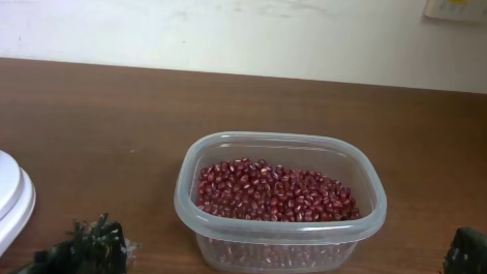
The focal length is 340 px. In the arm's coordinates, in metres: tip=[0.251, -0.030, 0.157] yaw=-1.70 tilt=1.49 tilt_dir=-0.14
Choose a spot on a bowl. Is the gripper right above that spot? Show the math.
Bowl: pixel (246, 246)
Where the gripper would land: below the picture
Gap right in the picture: about -0.019 m
Gap up in the picture: about 0.098 m
Picture right, in the arm's axes = (cos(yaw), sin(yaw)) = (cos(-1.70), sin(-1.70)) = (-0.129, -0.992)
Picture up, in the arm's axes = (-sin(yaw), cos(yaw)) = (0.992, -0.129)
Move = gap right * picture right + gap up * picture up = -0.019 * (-0.129, -0.992) + 0.098 * (0.992, -0.129) = (0.100, 0.006) m
Target = tip + move = (0.251, -0.030) + (0.100, 0.006) = (0.351, -0.024) m
Length of the move = sqrt(0.100^2 + 0.006^2) = 0.100 m
Lined up (within 0.02 m)? 0.100 >= 0.02, so no
